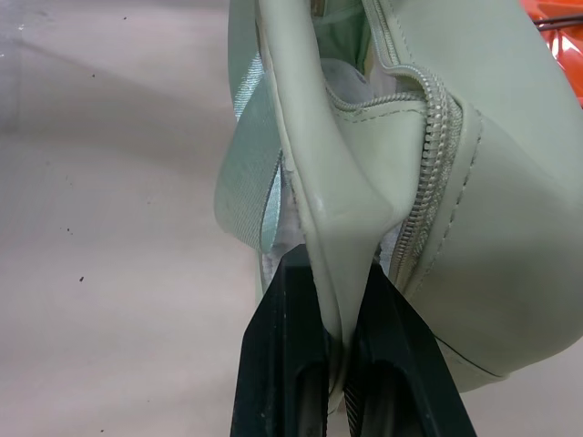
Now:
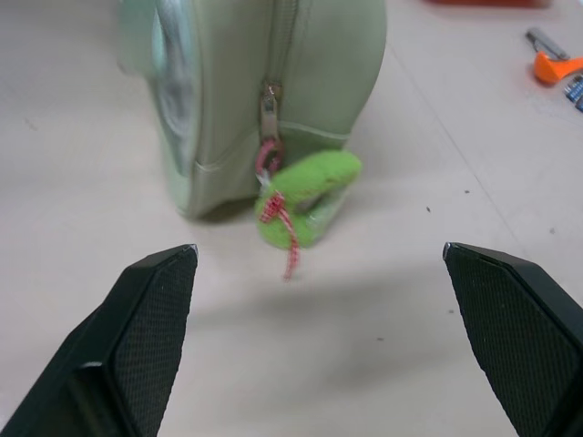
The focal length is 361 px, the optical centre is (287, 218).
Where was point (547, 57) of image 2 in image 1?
out of view
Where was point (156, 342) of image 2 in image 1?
on the gripper
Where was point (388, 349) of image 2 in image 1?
out of view
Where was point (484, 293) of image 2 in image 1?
on the gripper
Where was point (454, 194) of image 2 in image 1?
out of view
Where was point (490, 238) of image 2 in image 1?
out of view
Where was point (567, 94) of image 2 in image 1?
out of view
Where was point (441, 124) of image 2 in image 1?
out of view
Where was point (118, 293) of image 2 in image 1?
on the gripper
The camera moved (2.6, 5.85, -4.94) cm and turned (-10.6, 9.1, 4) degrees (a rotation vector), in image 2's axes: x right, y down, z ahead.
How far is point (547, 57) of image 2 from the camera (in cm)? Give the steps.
In image 1: out of view, so can't triangulate
Estimated depth ~ 39.6 cm
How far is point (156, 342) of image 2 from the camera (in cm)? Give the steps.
In image 1: it moves with the camera, so can't triangulate
Estimated depth ~ 7.2 cm
